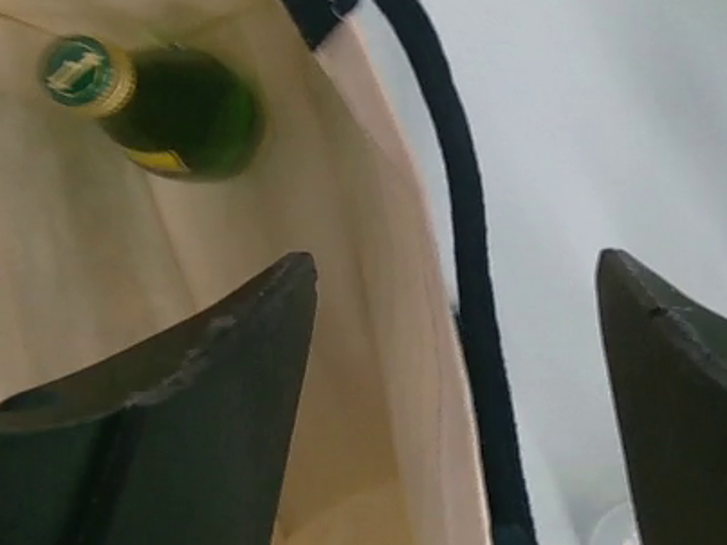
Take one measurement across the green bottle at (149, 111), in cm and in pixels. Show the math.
Real size ≈ 5.6 cm
Edges: (144, 168), (156, 47)
Size in the image = √((156 − 144)² + (168 − 47)²) = 122 px
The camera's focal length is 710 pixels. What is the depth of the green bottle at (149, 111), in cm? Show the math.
Distance = focal length × real size ÷ size in the image = 710 × 5.6 ÷ 122 = 32.6 cm
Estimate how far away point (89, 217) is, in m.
0.344
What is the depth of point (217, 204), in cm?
42.1
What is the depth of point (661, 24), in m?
0.445
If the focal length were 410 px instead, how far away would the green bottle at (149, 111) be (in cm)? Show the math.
Distance = focal length × real size ÷ size in the image = 410 × 5.6 ÷ 122 = 18.8 cm
